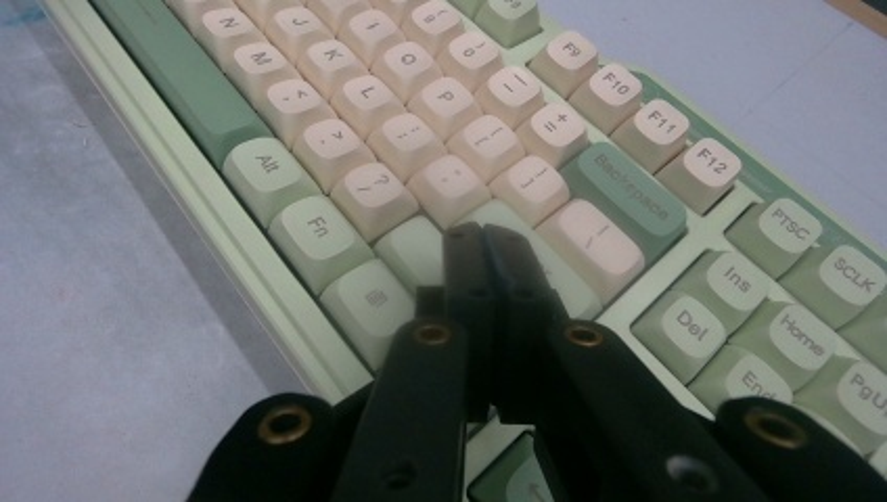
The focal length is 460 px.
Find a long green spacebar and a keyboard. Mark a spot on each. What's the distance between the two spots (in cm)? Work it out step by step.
Long green spacebar: at (214, 111), depth ≈ 12.4 cm
Keyboard: at (346, 124), depth ≈ 13.3 cm
Difference across the image ≈ 3.4 cm
Depth difference = 13.3 - 12.4 = 0.9 cm
Straight-line distance = sqrt(difference across the image^2 + depth difference^2) = sqrt(3.4^2 + 0.9^2) = 3.5 cm
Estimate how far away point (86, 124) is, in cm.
14.8
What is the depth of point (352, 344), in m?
0.106
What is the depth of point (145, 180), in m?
0.141
